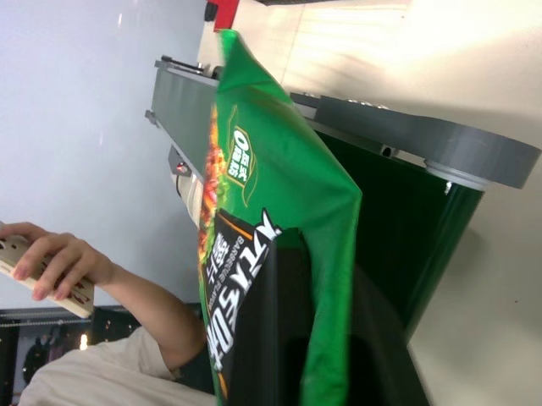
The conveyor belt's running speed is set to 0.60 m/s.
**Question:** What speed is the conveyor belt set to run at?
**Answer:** The conveyor belt is set to run at 0.60 m/s.

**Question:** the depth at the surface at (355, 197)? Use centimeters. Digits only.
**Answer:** 7.8

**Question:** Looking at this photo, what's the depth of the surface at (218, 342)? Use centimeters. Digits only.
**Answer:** 13.0

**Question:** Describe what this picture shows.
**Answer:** A shiny green food packet is held close to the camera in front of a conveyor belt, while a person at the left holds a pale object in one hand.

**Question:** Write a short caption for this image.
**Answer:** A green snack packet held up near a conveyor belt.

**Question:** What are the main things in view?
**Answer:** Green food packet, conveyor belt, person's arm, handheld object

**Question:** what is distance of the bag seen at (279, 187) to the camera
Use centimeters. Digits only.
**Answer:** 10.6

